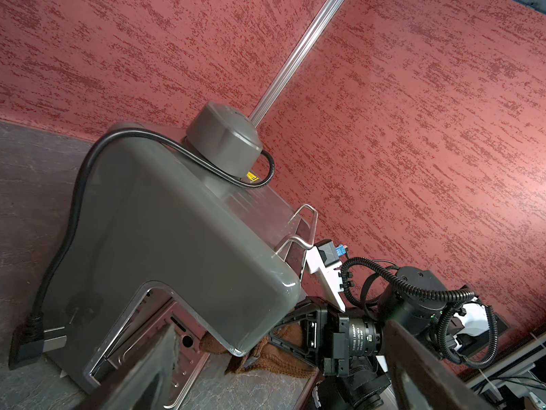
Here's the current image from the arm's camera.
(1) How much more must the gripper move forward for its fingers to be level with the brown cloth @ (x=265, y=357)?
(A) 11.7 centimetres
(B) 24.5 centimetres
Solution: (A)
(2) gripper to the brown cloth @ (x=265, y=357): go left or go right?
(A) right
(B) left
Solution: (B)
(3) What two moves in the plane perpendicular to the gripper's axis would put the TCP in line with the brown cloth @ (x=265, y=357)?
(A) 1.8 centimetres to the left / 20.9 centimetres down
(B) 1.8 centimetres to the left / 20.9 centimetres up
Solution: (A)
